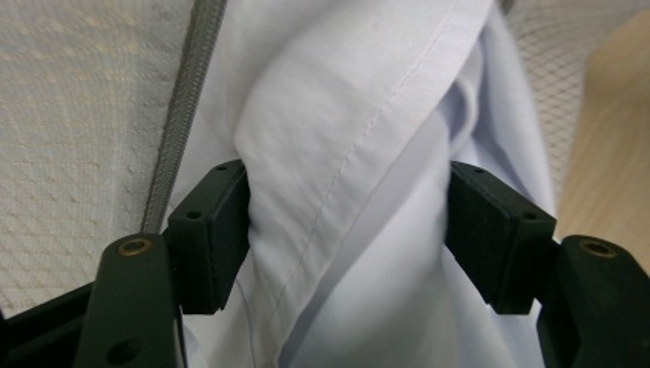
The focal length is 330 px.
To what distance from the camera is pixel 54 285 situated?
0.405 ft

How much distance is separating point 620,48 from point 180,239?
0.292 m

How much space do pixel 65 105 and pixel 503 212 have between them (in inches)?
6.57

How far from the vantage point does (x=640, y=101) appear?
0.690ft

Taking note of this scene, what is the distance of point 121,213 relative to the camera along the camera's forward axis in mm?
130

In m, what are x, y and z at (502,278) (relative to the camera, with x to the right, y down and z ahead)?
(0.037, 0.019, 0.068)

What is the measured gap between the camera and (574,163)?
188mm

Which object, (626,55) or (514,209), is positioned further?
(626,55)

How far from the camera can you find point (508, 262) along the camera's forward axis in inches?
2.61

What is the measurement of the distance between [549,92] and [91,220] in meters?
0.234

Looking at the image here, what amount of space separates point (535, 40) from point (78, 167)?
0.245 metres

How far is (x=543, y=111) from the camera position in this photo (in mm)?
181

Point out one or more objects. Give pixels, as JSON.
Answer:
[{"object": "shirt", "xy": [353, 138]}]

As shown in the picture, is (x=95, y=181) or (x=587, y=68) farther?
(x=587, y=68)

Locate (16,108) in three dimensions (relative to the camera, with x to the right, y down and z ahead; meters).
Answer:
(-0.127, -0.031, 0.136)

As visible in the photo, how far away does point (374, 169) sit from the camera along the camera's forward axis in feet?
0.226

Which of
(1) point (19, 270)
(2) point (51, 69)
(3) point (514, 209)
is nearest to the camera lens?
(3) point (514, 209)

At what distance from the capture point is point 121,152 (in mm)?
134
